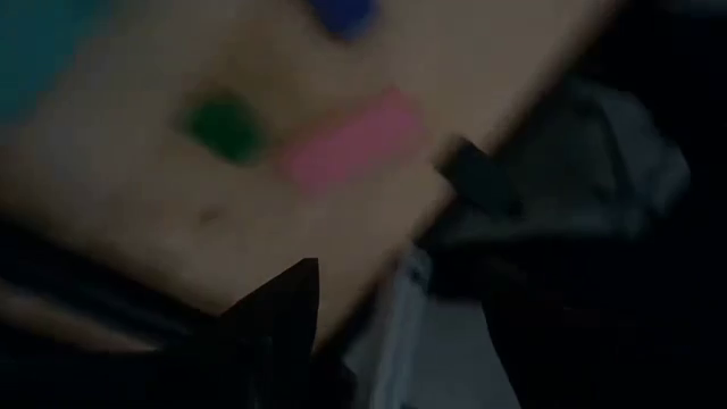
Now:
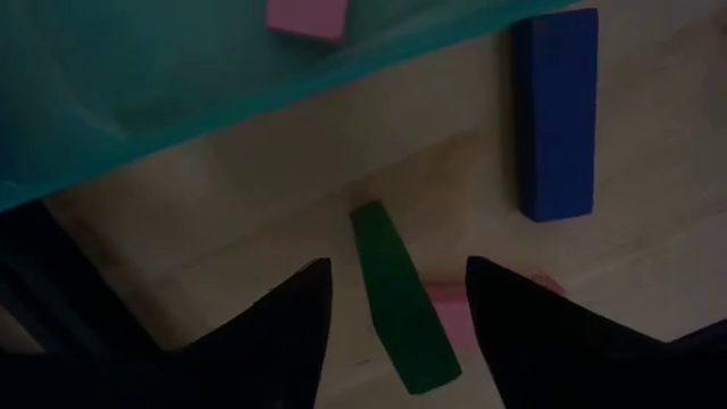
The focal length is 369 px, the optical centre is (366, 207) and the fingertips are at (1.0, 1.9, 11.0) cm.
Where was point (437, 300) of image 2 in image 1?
[309, 141]
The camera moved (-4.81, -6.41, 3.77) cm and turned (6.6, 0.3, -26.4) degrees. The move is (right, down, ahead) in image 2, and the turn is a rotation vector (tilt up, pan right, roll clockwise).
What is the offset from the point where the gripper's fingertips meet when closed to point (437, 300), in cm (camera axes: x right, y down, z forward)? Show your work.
Match in image 1: (309, 141)
Lens distortion: small
Corrected for the turn = (309, 141) rotated by (-6.6, -0.3, 26.4) degrees = (333, 164)
Parallax in y = 164 - 300 = -136 px
Pixels from centre = 164 - 207 = -43 px
Depth = (focal length * move down - pixels from centre * move ahead) / parallax = (369 * (-6.41) - (-43) * 3.77) / (-136) = (-2365.29 - (-162.11)) / (-136) = -2203.18 / (-136) = 16.2 cm
Right of the camera = (x - centre x) * depth / focal length = (437 - 366) * 16.2 / 369 = 3.1 cm
Down from the camera = (y - centre y) * depth / focal length = (300 - 207) * 16.2 / 369 = 4.1 cm
Offset = (right, down, depth) - fingertips = (3.1, 4.1, 16.2) - (1.0, 1.9, 11.0) = (2.1, 2.2, 5.2) cm
Between the fingers? no
